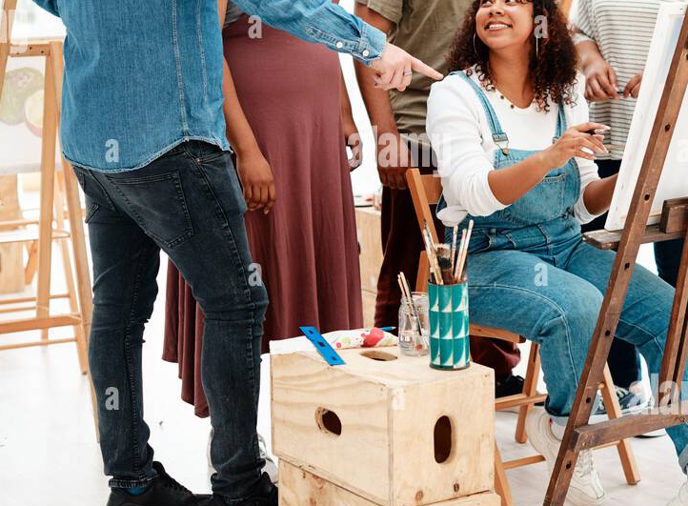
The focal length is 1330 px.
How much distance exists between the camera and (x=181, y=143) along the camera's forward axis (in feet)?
8.46

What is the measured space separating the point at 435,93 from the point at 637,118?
617 mm

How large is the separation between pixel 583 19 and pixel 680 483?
3.86 ft

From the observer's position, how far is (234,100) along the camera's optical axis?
291 centimetres

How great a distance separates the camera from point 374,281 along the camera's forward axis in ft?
12.7

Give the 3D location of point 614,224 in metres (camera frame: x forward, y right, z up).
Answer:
(2.49, 0.51, 0.05)

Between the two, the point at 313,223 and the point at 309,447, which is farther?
the point at 313,223

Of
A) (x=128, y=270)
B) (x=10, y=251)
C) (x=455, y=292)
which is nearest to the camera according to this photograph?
(x=455, y=292)

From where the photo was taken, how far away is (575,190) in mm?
3014

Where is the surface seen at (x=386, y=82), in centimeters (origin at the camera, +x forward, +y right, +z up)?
(252, 8, 32)

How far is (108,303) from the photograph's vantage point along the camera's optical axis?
2.85m

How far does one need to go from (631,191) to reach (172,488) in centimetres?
122

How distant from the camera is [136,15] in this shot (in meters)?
2.55

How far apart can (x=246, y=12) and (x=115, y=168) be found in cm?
39

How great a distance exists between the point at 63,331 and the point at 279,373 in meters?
2.42

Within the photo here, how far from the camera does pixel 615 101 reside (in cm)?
328

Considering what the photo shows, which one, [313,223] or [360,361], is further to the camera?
[313,223]

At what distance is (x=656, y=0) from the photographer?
3.17 m

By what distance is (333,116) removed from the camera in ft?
10.3

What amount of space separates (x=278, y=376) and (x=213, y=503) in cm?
42

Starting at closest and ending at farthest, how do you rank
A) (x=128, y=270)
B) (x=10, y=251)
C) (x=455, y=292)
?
1. (x=455, y=292)
2. (x=128, y=270)
3. (x=10, y=251)

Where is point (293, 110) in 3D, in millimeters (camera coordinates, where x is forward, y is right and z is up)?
(3035, -116, 326)
